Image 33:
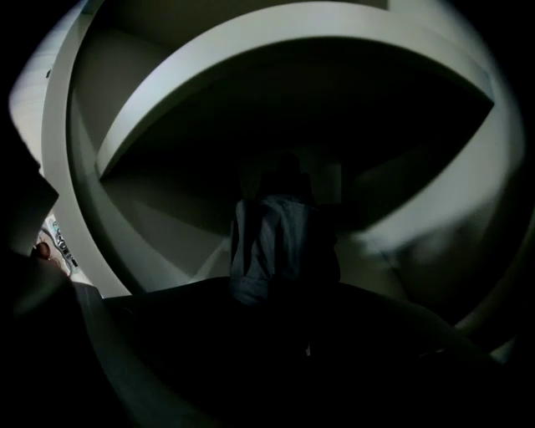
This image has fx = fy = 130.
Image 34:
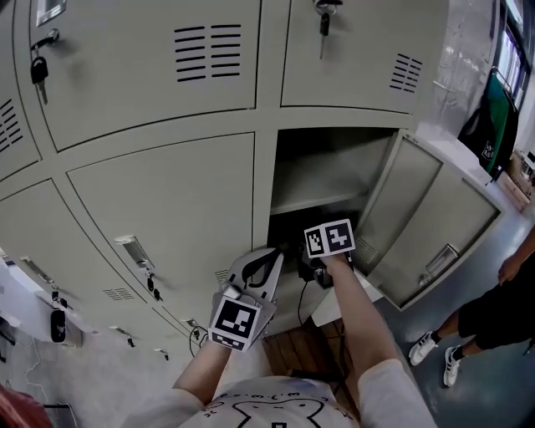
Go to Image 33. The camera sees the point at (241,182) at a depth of 0.40 m.
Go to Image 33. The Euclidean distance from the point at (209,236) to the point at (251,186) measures 0.21 m.
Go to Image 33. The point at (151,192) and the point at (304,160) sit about 0.36 m from each other.
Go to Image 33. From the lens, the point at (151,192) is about 0.14 m away.
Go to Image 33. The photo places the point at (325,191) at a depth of 0.36 m.
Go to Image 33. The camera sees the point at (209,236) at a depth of 0.25 m.
